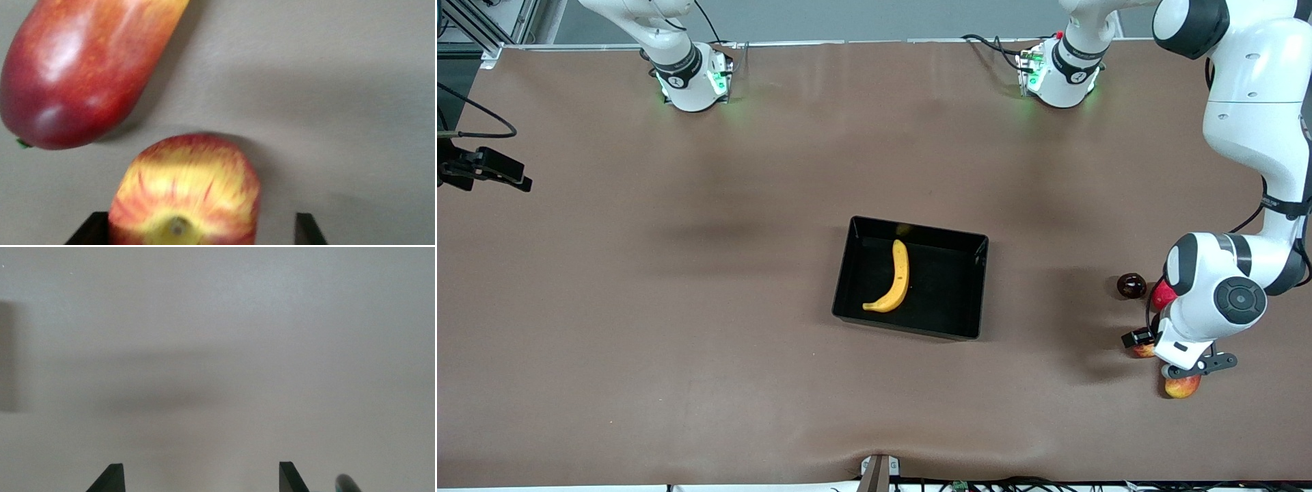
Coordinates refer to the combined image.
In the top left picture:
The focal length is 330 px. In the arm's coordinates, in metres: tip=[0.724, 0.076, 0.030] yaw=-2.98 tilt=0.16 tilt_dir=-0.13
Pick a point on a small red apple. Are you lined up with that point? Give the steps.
Small red apple: at (183, 217)
Spot straight below the gripper: (202, 233)
Error right in the picture ≈ 0.000 m
Error up in the picture ≈ 0.020 m
Picture right, in the arm's axes = (cos(yaw), sin(yaw)) = (cos(-2.98), sin(-2.98)) = (-0.987, -0.161)
Picture up, in the arm's axes = (-sin(yaw), cos(yaw)) = (0.161, -0.987)
Move = error right · picture right + error up · picture up = 0.000 · (-0.987, -0.161) + 0.020 · (0.161, -0.987) = (0.003, -0.020) m
New position = tip + move = (0.724, 0.076) + (0.003, -0.020) = (0.727, 0.056) m
Distance to move = √(0.003² + (-0.020)²) = 0.02022 m
Lined up (within 0.02 m)? 0.02022 ≥ 0.02, so no
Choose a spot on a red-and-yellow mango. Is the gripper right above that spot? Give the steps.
Red-and-yellow mango: at (88, 45)
Spot straight below the gripper: (202, 233)
Error right in the picture ≈ -0.043 m
Error up in the picture ≈ 0.091 m
Picture right, in the arm's axes = (cos(yaw), sin(yaw)) = (cos(-2.98), sin(-2.98)) = (-0.987, -0.161)
Picture up, in the arm's axes = (-sin(yaw), cos(yaw)) = (0.161, -0.987)
Move = error right · picture right + error up · picture up = -0.043 · (-0.987, -0.161) + 0.091 · (0.161, -0.987) = (0.057, -0.083) m
New position = tip + move = (0.724, 0.076) + (0.057, -0.083) = (0.781, -0.007) m
Distance to move = √(0.057² + (-0.083)²) = 0.101 m
Lined up (within 0.02 m)? 0.101 ≥ 0.02, so no
